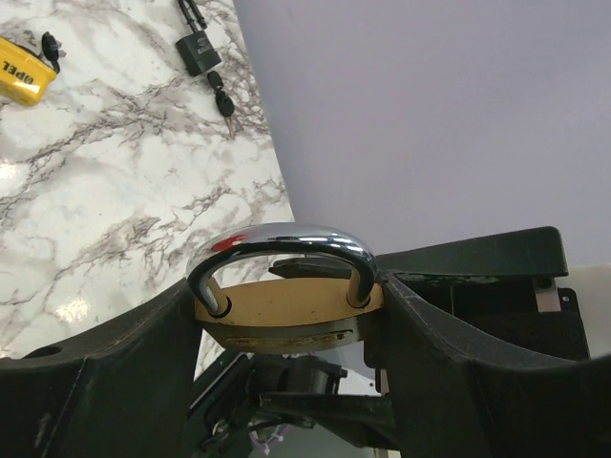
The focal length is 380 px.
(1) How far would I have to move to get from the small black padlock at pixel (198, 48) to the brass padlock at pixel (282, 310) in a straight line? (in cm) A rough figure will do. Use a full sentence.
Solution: The 3D distance between the small black padlock at pixel (198, 48) and the brass padlock at pixel (282, 310) comes to 49 cm.
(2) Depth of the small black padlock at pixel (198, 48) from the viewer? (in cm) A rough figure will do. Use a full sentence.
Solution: From the viewpoint of this photo, the small black padlock at pixel (198, 48) is 50 cm away.
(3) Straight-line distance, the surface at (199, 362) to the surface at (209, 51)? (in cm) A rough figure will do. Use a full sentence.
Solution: The vector from the surface at (199, 362) to the surface at (209, 51) has a length of 43 cm.
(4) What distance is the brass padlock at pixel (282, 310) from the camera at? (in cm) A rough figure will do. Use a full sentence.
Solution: The estimated depth of the brass padlock at pixel (282, 310) from the camera is 12 cm.
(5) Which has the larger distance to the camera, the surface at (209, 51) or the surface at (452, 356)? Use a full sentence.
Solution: Seen from the camera, of the surface at (209, 51) and the surface at (452, 356) the further one is the surface at (209, 51).
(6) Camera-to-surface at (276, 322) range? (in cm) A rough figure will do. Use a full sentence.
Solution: The estimated depth of the surface at (276, 322) from the camera is 12 cm.
